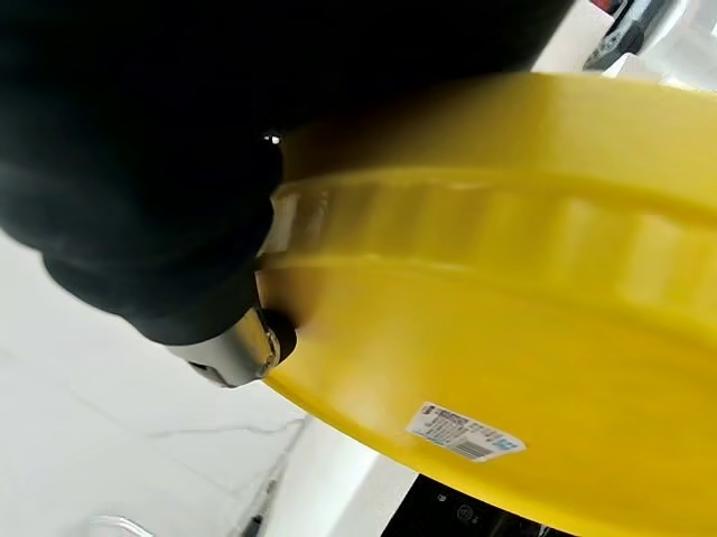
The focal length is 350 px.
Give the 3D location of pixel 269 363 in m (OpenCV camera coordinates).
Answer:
(-0.022, 0.023, 0.105)

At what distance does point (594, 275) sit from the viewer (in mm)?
53

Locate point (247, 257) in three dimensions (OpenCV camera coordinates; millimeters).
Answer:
(-19, -6, 69)

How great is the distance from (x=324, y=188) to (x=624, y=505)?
6.87 inches

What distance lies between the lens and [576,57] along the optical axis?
21.62 inches

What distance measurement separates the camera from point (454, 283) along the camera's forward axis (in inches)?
2.42

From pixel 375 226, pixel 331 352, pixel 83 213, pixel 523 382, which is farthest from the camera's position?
pixel 331 352

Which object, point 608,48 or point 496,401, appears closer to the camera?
point 496,401

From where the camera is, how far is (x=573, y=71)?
0.548 metres

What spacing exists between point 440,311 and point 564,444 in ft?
0.276

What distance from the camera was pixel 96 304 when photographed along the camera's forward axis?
60mm

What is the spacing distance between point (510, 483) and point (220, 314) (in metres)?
0.163

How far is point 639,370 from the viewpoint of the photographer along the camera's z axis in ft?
0.227

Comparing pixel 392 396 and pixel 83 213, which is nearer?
pixel 83 213

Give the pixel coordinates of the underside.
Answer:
(448, 347)

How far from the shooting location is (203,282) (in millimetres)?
64

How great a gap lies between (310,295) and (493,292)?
0.051 metres

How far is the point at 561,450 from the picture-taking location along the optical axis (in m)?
0.124
